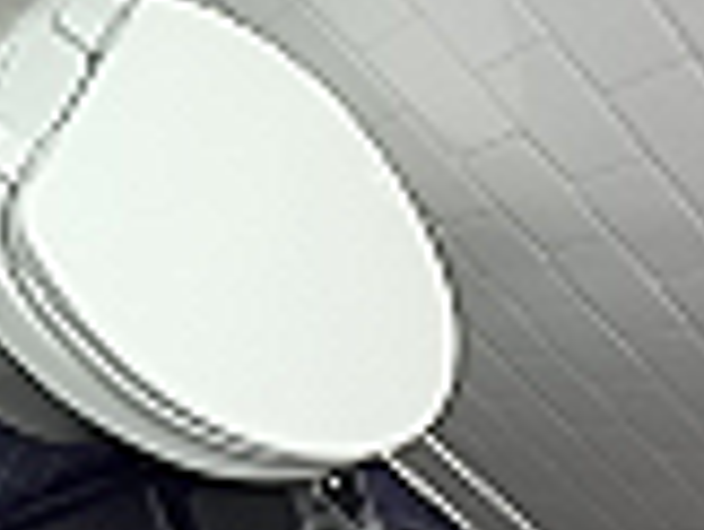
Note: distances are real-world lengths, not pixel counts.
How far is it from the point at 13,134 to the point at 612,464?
0.92 meters

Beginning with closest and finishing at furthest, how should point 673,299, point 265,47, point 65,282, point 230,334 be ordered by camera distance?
point 65,282, point 230,334, point 265,47, point 673,299

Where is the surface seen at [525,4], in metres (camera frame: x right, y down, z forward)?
(0.138, -0.213, 0.664)

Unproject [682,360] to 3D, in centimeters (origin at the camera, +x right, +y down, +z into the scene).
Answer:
(35.2, 10.3, 93.0)

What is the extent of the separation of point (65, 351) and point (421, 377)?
0.34 m

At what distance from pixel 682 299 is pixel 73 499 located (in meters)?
0.65

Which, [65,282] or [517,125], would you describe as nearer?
[65,282]

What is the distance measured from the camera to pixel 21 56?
1.861 feet

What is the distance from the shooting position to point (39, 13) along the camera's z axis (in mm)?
583

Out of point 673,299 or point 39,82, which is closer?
point 39,82

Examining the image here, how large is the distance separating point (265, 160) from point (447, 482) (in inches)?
33.30

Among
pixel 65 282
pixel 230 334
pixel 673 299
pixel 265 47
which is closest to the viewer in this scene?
pixel 65 282

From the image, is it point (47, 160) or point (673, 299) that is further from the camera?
point (673, 299)

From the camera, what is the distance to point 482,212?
863 mm

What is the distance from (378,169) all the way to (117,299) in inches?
12.91

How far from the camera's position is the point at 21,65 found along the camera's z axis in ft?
1.86

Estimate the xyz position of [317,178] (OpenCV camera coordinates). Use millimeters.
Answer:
(-33, -79, 713)

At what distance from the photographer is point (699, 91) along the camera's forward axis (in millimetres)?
676

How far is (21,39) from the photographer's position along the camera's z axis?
571mm

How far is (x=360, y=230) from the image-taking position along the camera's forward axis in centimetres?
73.5

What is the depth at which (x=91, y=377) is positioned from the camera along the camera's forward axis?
54.5 centimetres

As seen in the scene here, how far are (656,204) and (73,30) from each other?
547 millimetres

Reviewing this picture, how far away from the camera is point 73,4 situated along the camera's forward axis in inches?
23.64
